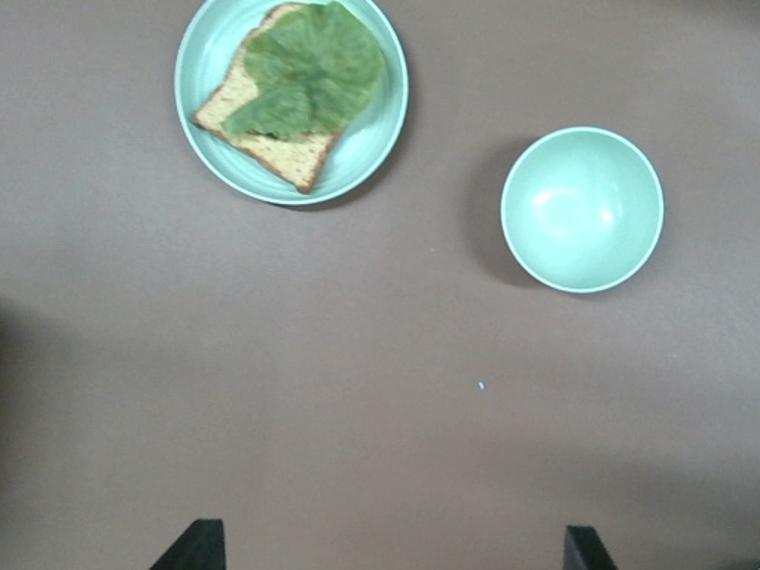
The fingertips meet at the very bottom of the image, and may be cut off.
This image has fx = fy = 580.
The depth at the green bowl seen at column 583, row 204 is 516 millimeters.
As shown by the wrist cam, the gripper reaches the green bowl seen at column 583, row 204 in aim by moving up.
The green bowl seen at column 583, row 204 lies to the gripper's right.
